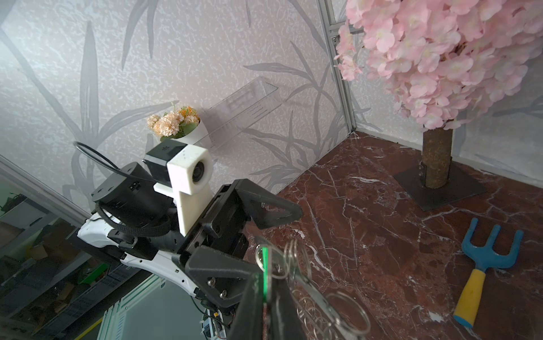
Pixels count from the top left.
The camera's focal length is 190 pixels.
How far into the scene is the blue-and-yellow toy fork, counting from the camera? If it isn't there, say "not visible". In this image, the depth of the blue-and-yellow toy fork is roughly 15.0 in.
